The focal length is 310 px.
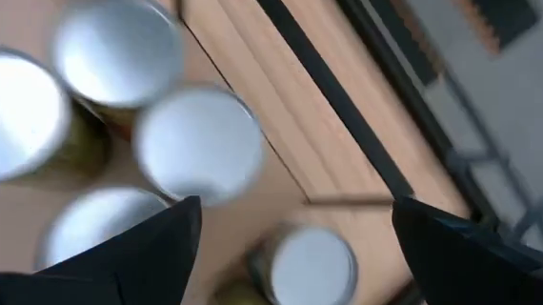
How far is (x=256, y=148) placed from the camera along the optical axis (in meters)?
0.18

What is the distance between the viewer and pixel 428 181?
0.38 metres

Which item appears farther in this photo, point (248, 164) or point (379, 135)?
point (379, 135)

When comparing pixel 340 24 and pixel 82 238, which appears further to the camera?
pixel 340 24

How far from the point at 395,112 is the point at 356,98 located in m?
0.06

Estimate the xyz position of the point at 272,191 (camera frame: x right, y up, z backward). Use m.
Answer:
(0.001, -0.035, -0.278)

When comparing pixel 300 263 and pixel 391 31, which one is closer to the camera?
pixel 300 263

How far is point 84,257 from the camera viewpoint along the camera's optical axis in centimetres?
6.2

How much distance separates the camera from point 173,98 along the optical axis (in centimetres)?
17.4

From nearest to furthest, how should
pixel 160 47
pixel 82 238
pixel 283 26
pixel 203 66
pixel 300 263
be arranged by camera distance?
pixel 82 238 < pixel 160 47 < pixel 300 263 < pixel 203 66 < pixel 283 26

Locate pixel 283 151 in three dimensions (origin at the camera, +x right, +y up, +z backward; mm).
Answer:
(13, 1, -333)

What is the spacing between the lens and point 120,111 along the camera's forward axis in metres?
0.17

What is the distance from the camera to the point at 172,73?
177 mm

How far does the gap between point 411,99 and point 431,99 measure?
0.084ft

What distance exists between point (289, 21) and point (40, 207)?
1.018 feet

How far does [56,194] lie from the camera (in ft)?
0.77

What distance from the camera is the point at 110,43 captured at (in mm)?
172

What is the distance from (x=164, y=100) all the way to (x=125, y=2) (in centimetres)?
6.3

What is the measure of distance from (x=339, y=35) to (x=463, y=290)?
1.178 ft

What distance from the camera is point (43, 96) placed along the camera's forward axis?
160 mm

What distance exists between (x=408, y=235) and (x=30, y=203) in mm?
261

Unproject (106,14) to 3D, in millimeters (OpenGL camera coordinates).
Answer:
(-94, 78, -174)

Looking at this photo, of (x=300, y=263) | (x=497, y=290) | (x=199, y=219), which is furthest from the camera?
(x=300, y=263)
